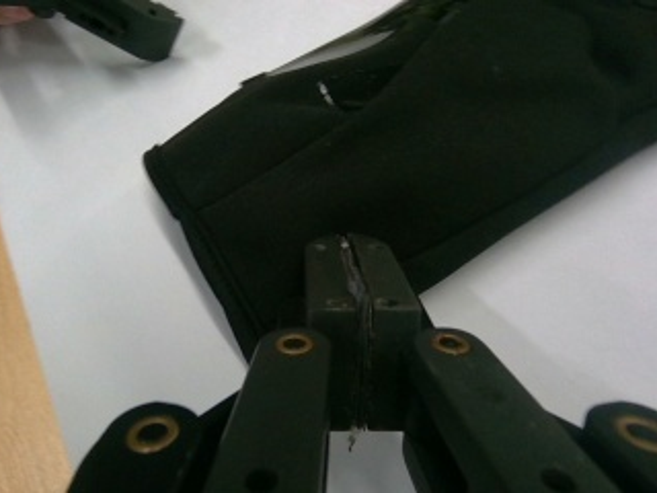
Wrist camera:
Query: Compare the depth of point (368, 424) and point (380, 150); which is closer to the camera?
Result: point (368, 424)
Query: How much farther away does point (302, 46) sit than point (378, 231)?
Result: 5.5 centimeters
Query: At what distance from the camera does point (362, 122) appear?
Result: 14.1 centimeters
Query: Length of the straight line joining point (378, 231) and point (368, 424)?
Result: 5.6 centimeters
